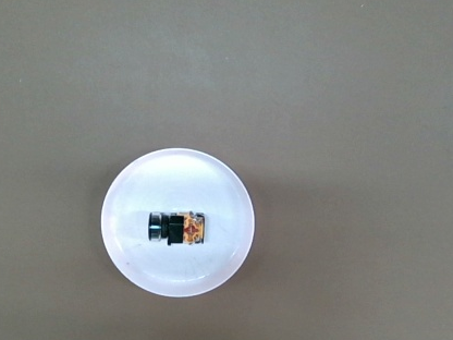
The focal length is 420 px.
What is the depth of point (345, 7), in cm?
46.6
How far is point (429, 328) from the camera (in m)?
0.55
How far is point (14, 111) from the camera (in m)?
0.49
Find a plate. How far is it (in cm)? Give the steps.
Position in the image: (169, 180)
Edges: (124, 169), (231, 276)
Span in the image = sqrt((231 - 124)^2 + (276 - 169)^2) = 151 px
Real span: about 18.4 cm
Distance = focal length * real span / span in the image = 420 * 18.4 / 151 = 51.2 cm
